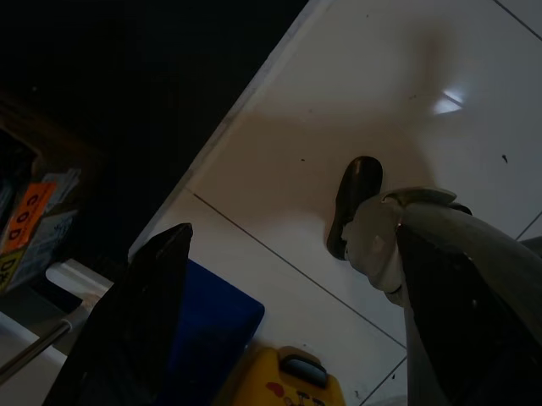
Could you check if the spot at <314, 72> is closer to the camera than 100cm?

yes

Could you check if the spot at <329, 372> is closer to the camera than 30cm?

no

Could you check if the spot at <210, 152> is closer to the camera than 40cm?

no

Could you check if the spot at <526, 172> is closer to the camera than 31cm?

no

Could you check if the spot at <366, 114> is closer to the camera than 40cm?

no

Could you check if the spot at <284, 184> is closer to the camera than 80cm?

yes

